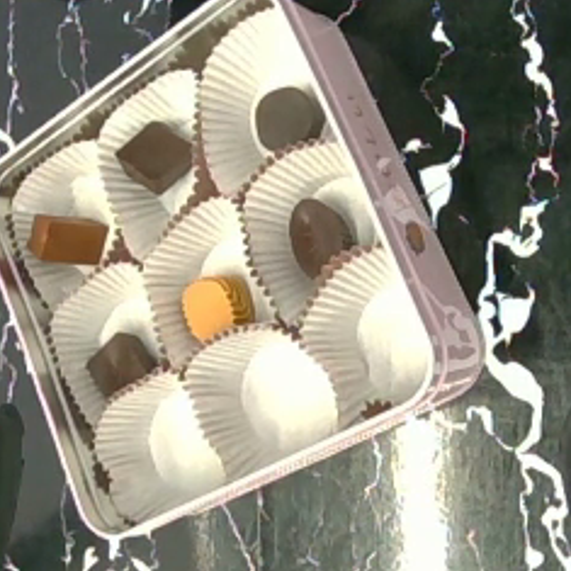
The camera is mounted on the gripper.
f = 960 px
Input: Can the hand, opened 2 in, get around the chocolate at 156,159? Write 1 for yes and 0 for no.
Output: 1
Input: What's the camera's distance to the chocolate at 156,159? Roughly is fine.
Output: The camera is 17 in from the chocolate at 156,159.
